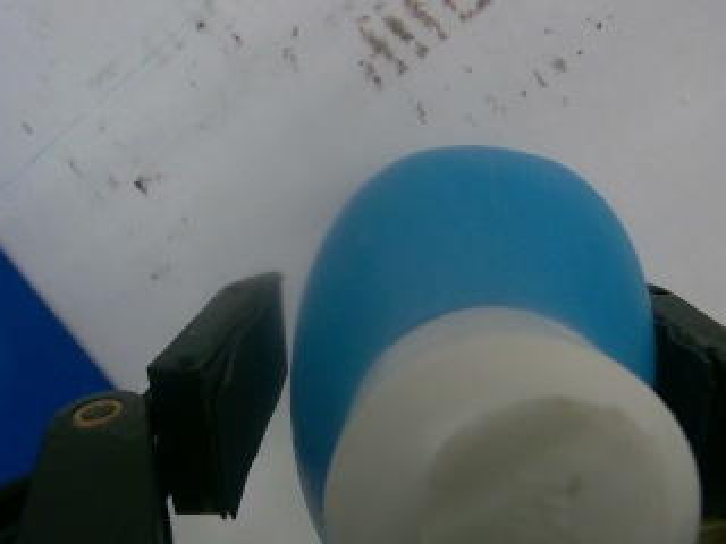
<question>How far into the scene is the point at (593, 150), counting from the camera?</question>
<answer>It's 8.4 in away.</answer>
<question>What is the true 3D distance from the point at (593, 150) to the point at (39, 153)?</question>
<answer>It's about 9.9 in.</answer>
<question>What's the camera depth reading for the point at (293, 157)?</question>
<answer>Maybe 8.9 in.</answer>
<question>What's the distance from my viewpoint to the point at (103, 187)?</question>
<answer>That's 9.2 in.</answer>
